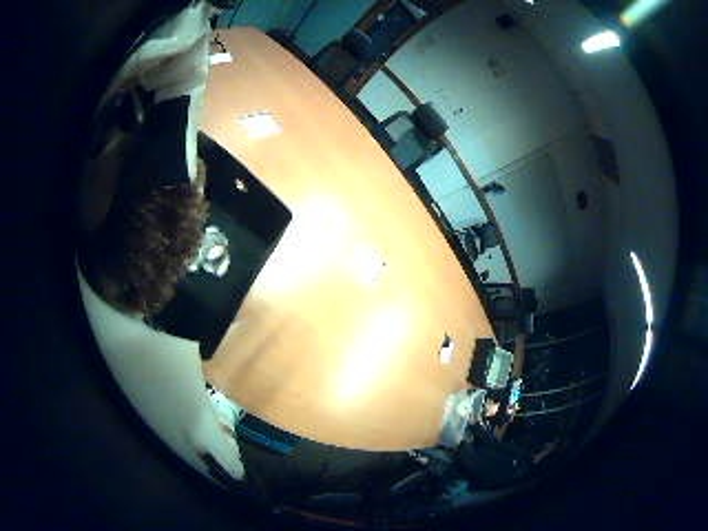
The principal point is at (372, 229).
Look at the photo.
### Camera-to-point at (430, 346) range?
76.4cm

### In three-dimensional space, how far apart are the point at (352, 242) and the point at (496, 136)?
257.2cm

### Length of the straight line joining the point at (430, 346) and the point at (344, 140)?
128.1cm

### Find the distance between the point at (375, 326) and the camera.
61.6cm

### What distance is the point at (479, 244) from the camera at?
270.6cm

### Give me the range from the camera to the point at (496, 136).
182.0cm

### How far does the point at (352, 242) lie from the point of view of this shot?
69.9cm

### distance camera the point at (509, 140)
173.4cm

